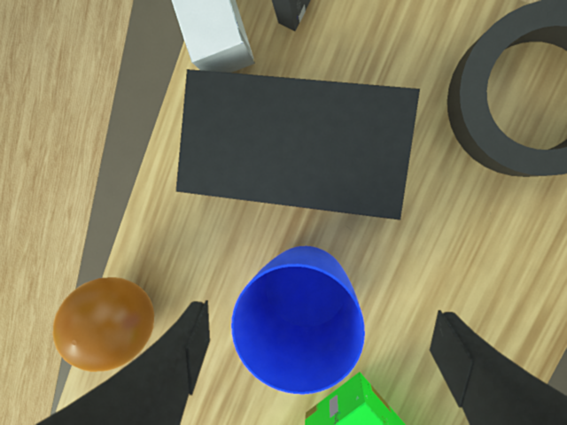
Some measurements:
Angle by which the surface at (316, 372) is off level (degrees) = 89 degrees
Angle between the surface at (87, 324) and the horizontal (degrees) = 23 degrees
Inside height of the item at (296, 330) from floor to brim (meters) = 0.080 m
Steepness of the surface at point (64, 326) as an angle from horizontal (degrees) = 23 degrees
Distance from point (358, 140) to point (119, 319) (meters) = 0.197 m
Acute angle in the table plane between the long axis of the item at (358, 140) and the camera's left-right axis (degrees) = 7 degrees
